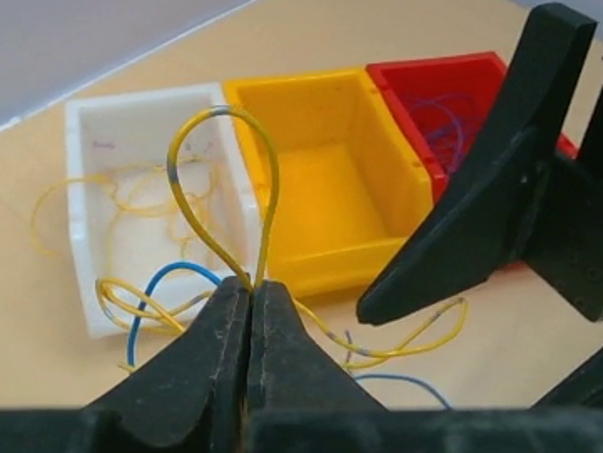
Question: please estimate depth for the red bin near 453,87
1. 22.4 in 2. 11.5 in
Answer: 1. 22.4 in

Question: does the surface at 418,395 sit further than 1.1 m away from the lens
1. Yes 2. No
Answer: 2. No

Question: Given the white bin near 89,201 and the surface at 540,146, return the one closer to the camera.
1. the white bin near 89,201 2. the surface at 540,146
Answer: 2. the surface at 540,146

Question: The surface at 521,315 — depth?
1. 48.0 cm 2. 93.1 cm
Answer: 1. 48.0 cm

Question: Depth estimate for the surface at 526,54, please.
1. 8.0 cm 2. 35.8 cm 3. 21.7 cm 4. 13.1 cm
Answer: 3. 21.7 cm

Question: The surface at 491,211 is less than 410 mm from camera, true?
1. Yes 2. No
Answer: 1. Yes

